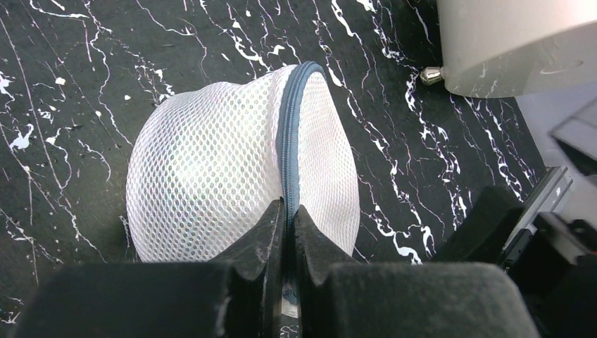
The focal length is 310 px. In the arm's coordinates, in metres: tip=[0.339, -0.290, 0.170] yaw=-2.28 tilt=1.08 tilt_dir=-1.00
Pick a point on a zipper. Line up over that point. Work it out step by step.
Zipper: at (286, 137)
Spot straight below the gripper: (213, 211)
Error right in the picture ≈ -0.006 m (as if seen from straight overhead; perspective puts the point's pixel right of the landing spot)
Error up in the picture ≈ 0.033 m
Picture right, in the arm's axes = (cos(yaw), sin(yaw)) = (cos(-2.28), sin(-2.28)) = (-0.651, -0.759)
Picture up, in the arm's axes = (-sin(yaw), cos(yaw)) = (0.759, -0.651)
Move = error right × picture right + error up × picture up = -0.006 × (-0.651, -0.759) + 0.033 × (0.759, -0.651) = (0.029, -0.017) m
Goal = tip + move = (0.339, -0.290) + (0.029, -0.017) = (0.368, -0.307) m
Length of the move = √(0.029² + (-0.017)²) = 0.034 m
Lined up to begin with (within 0.02 m)? 0.034 ≥ 0.02, so no
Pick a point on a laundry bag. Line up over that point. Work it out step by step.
Laundry bag: at (241, 144)
Spot straight below the gripper: (213, 211)
Error right in the picture ≈ -0.023 m (as if seen from straight overhead; perspective puts the point's pixel right of the landing spot)
Error up in the picture ≈ 0.032 m
Picture right, in the arm's axes = (cos(yaw), sin(yaw)) = (cos(-2.28), sin(-2.28)) = (-0.651, -0.759)
Picture up, in the arm's axes = (-sin(yaw), cos(yaw)) = (0.759, -0.651)
Move = error right × picture right + error up × picture up = -0.023 × (-0.651, -0.759) + 0.032 × (0.759, -0.651) = (0.039, -0.003) m
Goal = tip + move = (0.339, -0.290) + (0.039, -0.003) = (0.378, -0.293) m
Length of the move = √(0.039² + (-0.003)²) = 0.039 m
Lined up to begin with (within 0.02 m)? 0.039 ≥ 0.02, so no
